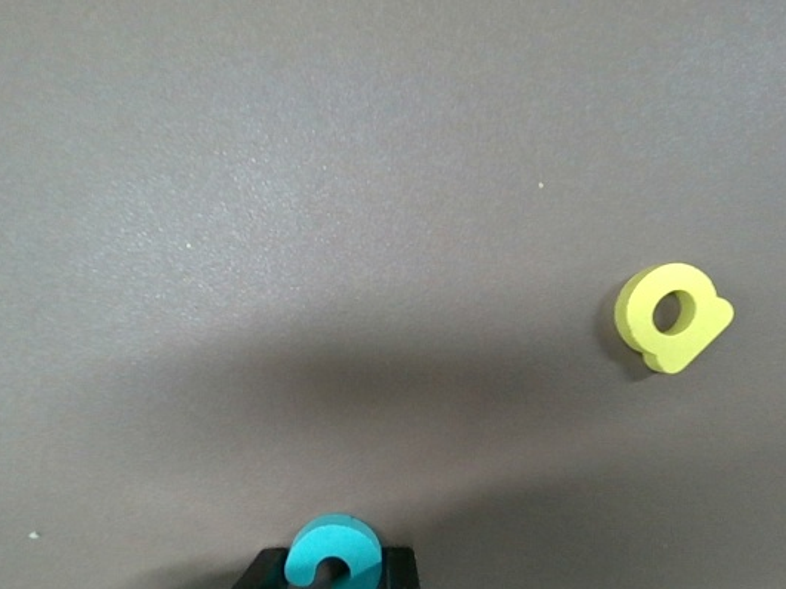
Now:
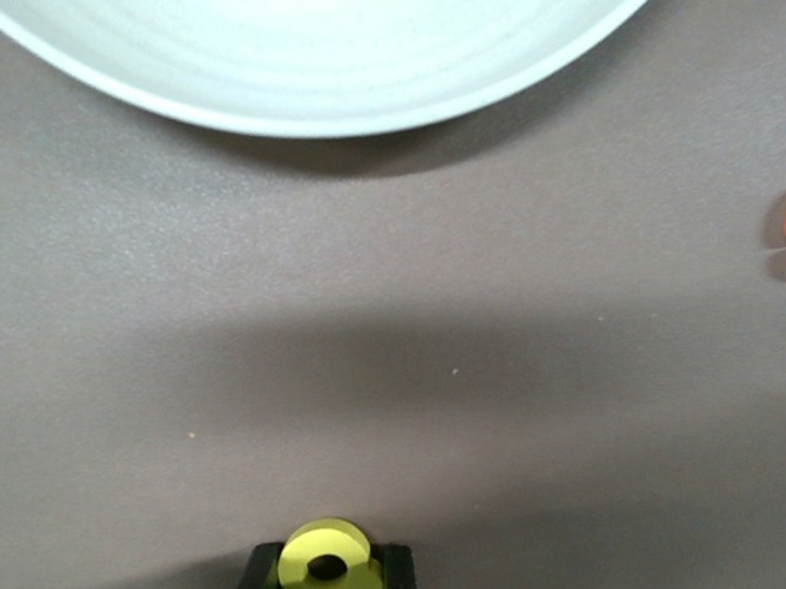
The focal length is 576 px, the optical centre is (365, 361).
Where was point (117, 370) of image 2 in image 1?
[460, 122]
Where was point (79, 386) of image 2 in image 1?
[423, 144]
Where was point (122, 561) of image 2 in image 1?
[477, 330]
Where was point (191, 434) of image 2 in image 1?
[539, 182]
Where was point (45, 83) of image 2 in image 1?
out of view
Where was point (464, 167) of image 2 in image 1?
out of view
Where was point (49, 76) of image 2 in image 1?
out of view
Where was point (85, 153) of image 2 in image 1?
out of view
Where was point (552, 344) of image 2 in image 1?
out of view
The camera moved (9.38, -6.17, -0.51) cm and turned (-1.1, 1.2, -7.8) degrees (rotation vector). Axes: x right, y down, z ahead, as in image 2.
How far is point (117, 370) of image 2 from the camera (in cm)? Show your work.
Match in image 1: (460, 122)
Lens distortion: small
Corrected for the turn = (460, 122) rotated by (1.1, -1.2, 7.8) degrees = (481, 124)
Parallax in x = 481 - 117 = 364 px
Pixels from centre = 481 - 365 = 116 px
Depth = (focal length * move right - pixels from centre * move ahead) / parallax = (576 * 9.38 - 116 * (-0.51)) / 364 = (5402.88 - (-59.16)) / 364 = 5462.04 / 364 = 15.0 cm
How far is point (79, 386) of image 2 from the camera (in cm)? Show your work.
Match in image 1: (423, 144)
Lens distortion: small
Corrected for the turn = (423, 144) rotated by (1.1, -1.2, 7.8) degrees = (441, 141)
Parallax in x = 441 - 79 = 362 px
Pixels from centre = 441 - 365 = 76 px
Depth = (focal length * move right - pixels from centre * move ahead) / parallax = (576 * 9.38 - 76 * (-0.51)) / 362 = (5402.88 - (-38.76)) / 362 = 5441.64 / 362 = 15.0 cm
